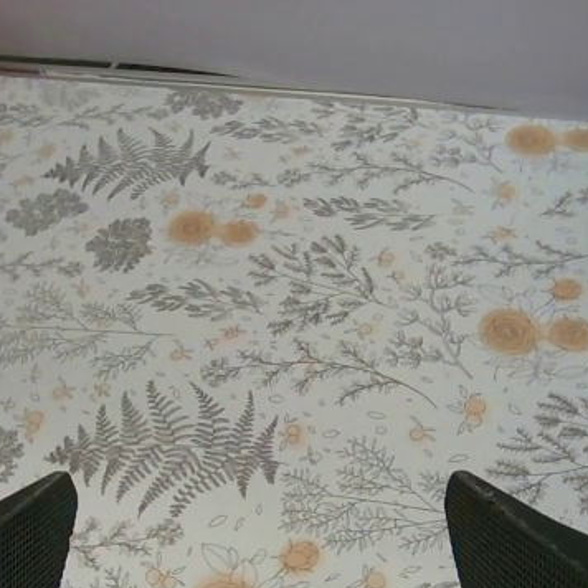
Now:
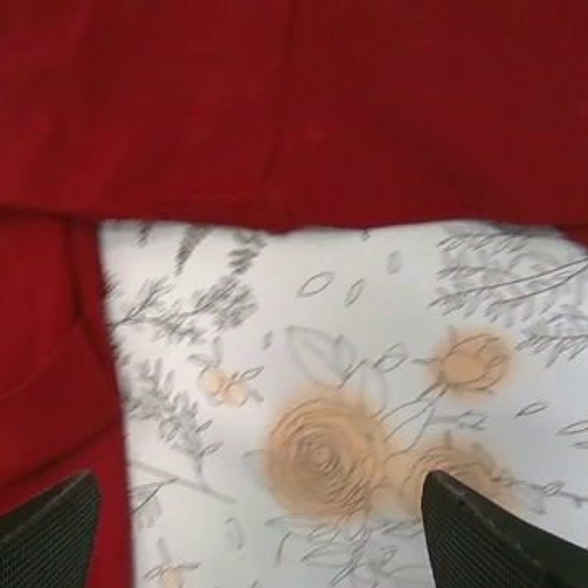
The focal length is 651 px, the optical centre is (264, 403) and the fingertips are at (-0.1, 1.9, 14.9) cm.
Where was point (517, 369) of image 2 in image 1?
[323, 557]
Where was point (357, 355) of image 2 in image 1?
[240, 556]
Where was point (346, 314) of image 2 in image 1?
[234, 535]
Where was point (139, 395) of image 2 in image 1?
out of view
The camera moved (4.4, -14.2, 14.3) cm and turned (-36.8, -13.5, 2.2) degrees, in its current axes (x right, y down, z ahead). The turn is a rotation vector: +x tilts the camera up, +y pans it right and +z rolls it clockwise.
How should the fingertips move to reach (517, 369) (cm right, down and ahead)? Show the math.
Match in image 1: (323, 557)
Lens distortion: small
With the camera's turn undone = (323, 557) rotated by (36.8, 13.5, -2.2) degrees = (497, 108)
Disparity in y = 108 − 369 = -261 px
Pixels from centre = 108 − 403 = -295 px
Depth = (focal length × move down − pixels from centre × move ahead) ÷ disparity = (651 × (-14.2) − (-295) × 14.3) ÷ (-261) = (-9244.2 − (-4218.5)) ÷ (-261) = -5025.7 ÷ (-261) = 19.3 cm
Right of the camera = (x − centre x) × depth ÷ focal length = (517 − 264) × 19.3 ÷ 651 = 7.5 cm
Down from the camera = (y − centre y) × depth ÷ focal length = (369 − 403) × 19.3 ÷ 651 = -1.0 cm
Offset = (right, down, depth) − fingertips = (7.5, -1.0, 19.3) − (-0.1, 1.9, 14.9) = (7.6, -2.9, 4.4) cm
Between the fingers? no
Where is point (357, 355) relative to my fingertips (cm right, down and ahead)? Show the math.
Match in image 1: (240, 556)
Lens distortion: small
With the camera's turn undone = (240, 556) rotated by (36.8, 13.5, -2.2) degrees = (402, 113)
Disparity in y = 113 − 355 = -242 px
Pixels from centre = 113 − 403 = -290 px
Depth = (focal length × move down − pixels from centre × move ahead) ÷ disparity = (651 × (-14.2) − (-290) × 14.3) ÷ (-242) = (-9244.2 − (-4147)) ÷ (-242) = -5097.2 ÷ (-242) = 21.1 cm
Right of the camera = (x − centre x) × depth ÷ focal length = (357 − 264) × 21.1 ÷ 651 = 3.0 cm
Down from the camera = (y − centre y) × depth ÷ focal length = (355 − 403) × 21.1 ÷ 651 = -1.6 cm
Offset = (right, down, depth) − fingertips = (3.0, -1.6, 21.1) − (-0.1, 1.9, 14.9) = (3.1, -3.5, 6.2) cm
Between the fingers? no
